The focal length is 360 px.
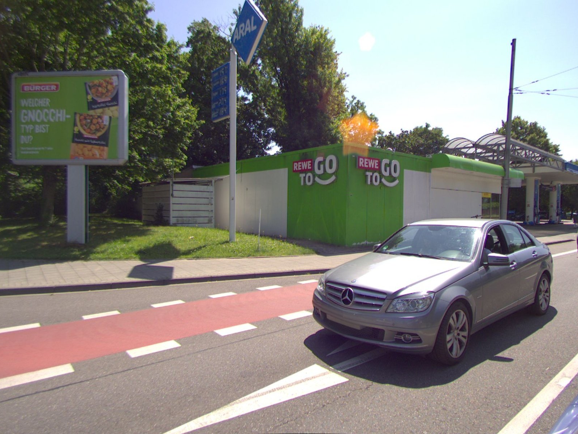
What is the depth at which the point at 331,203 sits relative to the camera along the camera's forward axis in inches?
544

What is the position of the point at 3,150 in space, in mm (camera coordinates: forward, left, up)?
(13482, 10357, 2307)

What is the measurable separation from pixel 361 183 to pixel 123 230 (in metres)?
9.25

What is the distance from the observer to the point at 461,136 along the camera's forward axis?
24016mm

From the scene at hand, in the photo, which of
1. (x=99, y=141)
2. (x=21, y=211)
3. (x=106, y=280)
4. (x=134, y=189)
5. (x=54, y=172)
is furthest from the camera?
(x=21, y=211)

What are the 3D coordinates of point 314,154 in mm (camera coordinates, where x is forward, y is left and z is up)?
(14562, -1034, 2464)

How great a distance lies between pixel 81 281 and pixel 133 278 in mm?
972

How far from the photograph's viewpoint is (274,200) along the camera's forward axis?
662 inches

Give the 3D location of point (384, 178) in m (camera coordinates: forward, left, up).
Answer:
(14.29, -3.86, 1.48)

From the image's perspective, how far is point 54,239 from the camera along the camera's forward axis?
12.3m

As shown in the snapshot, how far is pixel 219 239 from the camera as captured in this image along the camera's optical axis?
42.5ft

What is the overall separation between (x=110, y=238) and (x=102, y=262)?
320cm

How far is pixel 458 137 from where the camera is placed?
24.6m

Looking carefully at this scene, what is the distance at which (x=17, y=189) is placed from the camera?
29.3 metres

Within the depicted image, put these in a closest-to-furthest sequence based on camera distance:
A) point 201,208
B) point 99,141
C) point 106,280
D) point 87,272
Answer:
point 106,280 < point 87,272 < point 99,141 < point 201,208

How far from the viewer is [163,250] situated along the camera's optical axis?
11171 mm

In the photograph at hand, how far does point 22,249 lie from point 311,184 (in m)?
9.81

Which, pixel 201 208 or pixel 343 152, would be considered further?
pixel 201 208

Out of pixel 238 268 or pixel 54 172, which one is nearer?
pixel 238 268

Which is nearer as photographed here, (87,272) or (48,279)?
(48,279)

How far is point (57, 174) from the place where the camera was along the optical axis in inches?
592

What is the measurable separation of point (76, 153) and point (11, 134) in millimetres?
2295

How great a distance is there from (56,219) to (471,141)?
25.9 metres
